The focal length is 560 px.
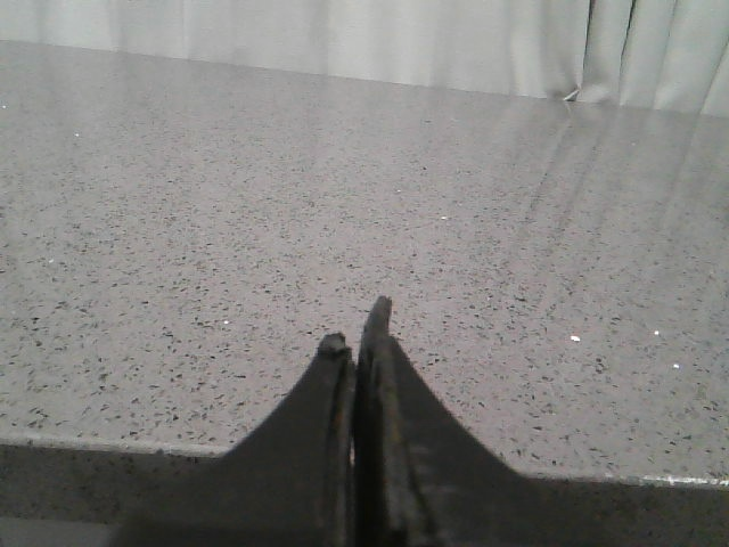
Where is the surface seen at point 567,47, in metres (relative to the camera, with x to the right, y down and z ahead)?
(0.264, -0.262, 0.735)

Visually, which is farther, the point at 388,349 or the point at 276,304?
the point at 276,304

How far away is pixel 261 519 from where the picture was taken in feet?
0.19

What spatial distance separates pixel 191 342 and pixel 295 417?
0.16 m

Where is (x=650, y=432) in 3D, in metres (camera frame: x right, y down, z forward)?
(0.109, 0.070, 0.214)

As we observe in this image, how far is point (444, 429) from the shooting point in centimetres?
8.2

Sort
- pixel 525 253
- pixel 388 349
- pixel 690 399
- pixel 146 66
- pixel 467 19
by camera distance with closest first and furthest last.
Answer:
pixel 388 349
pixel 690 399
pixel 525 253
pixel 146 66
pixel 467 19

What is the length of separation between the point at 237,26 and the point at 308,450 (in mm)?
734

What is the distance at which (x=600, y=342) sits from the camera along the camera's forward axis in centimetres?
26.4

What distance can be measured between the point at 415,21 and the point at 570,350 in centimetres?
58.0

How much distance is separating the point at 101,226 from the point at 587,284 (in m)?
0.27

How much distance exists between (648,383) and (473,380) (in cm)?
7.7

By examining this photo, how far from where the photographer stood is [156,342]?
230 mm

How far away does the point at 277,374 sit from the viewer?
0.22 meters

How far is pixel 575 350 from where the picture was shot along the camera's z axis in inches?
10.08

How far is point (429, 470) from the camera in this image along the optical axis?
0.230 feet

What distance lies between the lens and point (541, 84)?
763 mm

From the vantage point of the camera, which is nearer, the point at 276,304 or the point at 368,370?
the point at 368,370

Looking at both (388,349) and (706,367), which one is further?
(706,367)

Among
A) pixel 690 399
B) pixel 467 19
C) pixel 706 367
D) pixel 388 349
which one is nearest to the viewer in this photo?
pixel 388 349

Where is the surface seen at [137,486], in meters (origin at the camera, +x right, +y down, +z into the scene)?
(-0.076, 0.079, 0.188)

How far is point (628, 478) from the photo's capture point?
19.3 cm

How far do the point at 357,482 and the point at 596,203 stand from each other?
0.38 m
